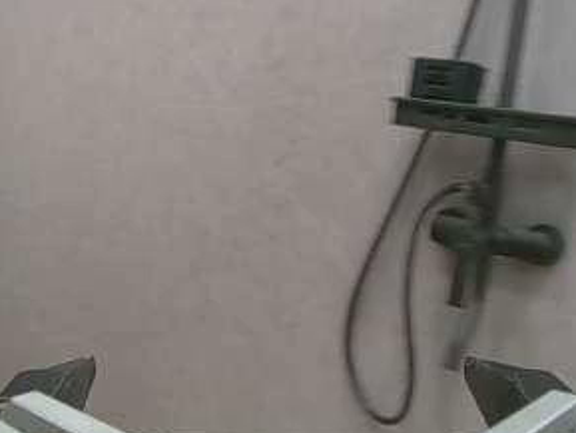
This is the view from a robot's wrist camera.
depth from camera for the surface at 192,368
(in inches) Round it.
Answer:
~57 in
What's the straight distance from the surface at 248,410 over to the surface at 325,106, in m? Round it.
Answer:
~0.55 m
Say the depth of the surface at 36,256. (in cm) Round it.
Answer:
~163 cm
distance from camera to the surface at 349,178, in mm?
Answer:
~1263 mm
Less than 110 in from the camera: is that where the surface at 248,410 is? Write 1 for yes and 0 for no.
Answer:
1
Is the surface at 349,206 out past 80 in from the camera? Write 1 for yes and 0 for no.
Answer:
0
